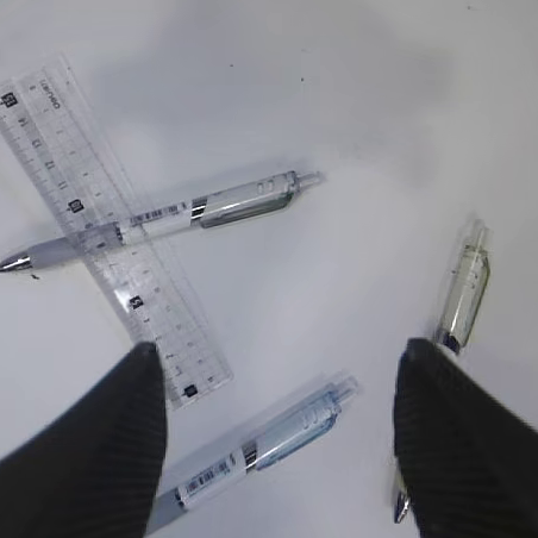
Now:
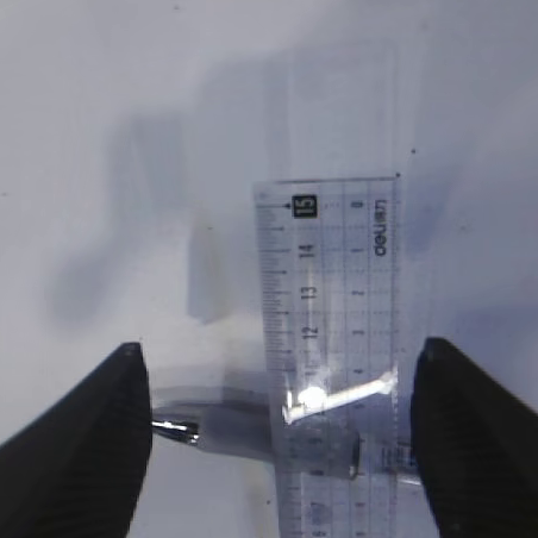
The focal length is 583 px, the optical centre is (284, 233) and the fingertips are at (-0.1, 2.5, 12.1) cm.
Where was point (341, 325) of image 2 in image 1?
[62, 153]
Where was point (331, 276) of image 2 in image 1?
[42, 129]
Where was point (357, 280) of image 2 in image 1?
[55, 125]
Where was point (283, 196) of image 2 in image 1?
out of view
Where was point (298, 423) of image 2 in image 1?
[73, 219]
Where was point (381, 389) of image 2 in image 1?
[104, 180]
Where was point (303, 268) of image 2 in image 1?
[27, 131]
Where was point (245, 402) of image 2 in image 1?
[53, 240]
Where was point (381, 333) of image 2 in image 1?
[84, 147]
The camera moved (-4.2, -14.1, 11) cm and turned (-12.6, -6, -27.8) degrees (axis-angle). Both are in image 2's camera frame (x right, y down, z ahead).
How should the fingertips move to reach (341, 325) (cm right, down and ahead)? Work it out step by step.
Same point in image 1: (62, 153)
Lens distortion: small
Without the rotation = (62, 153) rotated by (12.6, 6, 27.8) degrees = (210, -61)
Disparity in y = -61 − 325 = -386 px
Pixels from centre = -61 − 233 = -294 px
Depth = (focal length × move down − pixels from centre × move ahead) ÷ disparity = (583 × (-14.1) − (-294) × 11) ÷ (-386) = (-8220.3 − (-3234)) ÷ (-386) = -4986.3 ÷ (-386) = 12.9 cm
Right of the camera = (x − centre x) × depth ÷ focal length = (341 − 284) × 12.9 ÷ 583 = 1.3 cm
Down from the camera = (y − centre y) × depth ÷ focal length = (325 − 233) × 12.9 ÷ 583 = 2.0 cm
From the fingertips = (right, down, depth) − fingertips = (1.3, 2.0, 12.9) − (-0.1, 2.5, 12.1) = (1.4, -0.5, 0.8) cm
Between the fingers? maybe
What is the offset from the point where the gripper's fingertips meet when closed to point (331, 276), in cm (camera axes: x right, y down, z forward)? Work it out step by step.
Same point in image 1: (42, 129)
Lens distortion: small
Without the rotation = (42, 129) rotated by (12.6, 6, 27.8) degrees = (202, -95)
Disparity in y = -95 − 276 = -371 px
Pixels from centre = -95 − 233 = -328 px
Depth = (focal length × move down − pixels from centre × move ahead) ÷ disparity = (583 × (-14.1) − (-328) × 11) ÷ (-371) = (-8220.3 − (-3608)) ÷ (-371) = -4612.3 ÷ (-371) = 12.4 cm
Right of the camera = (x − centre x) × depth ÷ focal length = (331 − 284) × 12.4 ÷ 583 = 1.0 cm
Down from the camera = (y − centre y) × depth ÷ focal length = (276 − 233) × 12.4 ÷ 583 = 0.9 cm
From the fingertips = (right, down, depth) − fingertips = (1.0, 0.9, 12.4) − (-0.1, 2.5, 12.1) = (1.1, -1.6, 0.3) cm
Between the fingers? maybe
